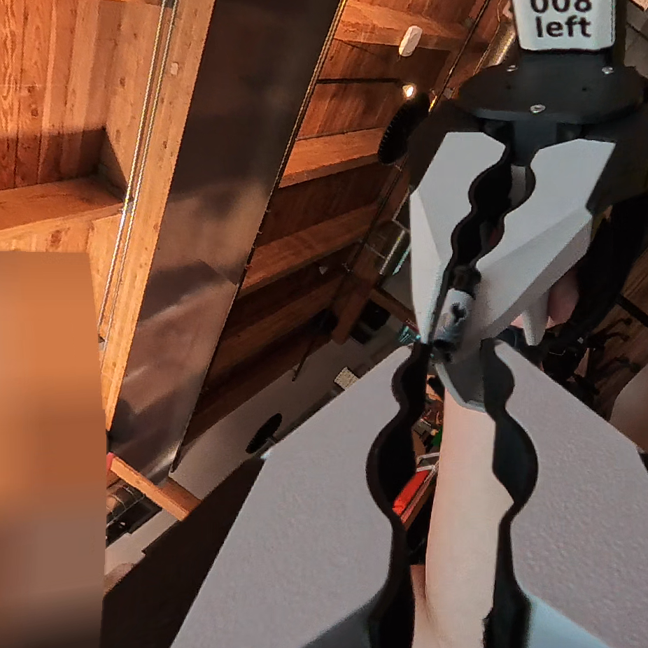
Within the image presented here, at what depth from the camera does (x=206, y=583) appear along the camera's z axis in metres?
0.075

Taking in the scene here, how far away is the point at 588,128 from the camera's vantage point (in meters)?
0.198

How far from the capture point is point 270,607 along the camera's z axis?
7.0 cm

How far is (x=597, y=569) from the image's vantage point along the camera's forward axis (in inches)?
2.52

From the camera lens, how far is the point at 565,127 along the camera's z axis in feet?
0.654

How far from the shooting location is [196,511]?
88 millimetres
